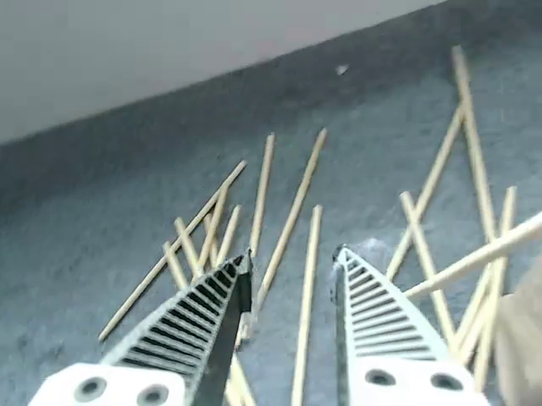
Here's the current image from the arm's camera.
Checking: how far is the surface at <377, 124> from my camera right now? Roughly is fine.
13 inches
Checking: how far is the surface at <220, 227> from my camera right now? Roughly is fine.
12 inches
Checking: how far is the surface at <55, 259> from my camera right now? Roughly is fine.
12 inches
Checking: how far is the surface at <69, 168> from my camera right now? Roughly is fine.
15 inches
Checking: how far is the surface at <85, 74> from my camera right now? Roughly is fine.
17 inches
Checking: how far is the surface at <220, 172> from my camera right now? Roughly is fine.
13 inches
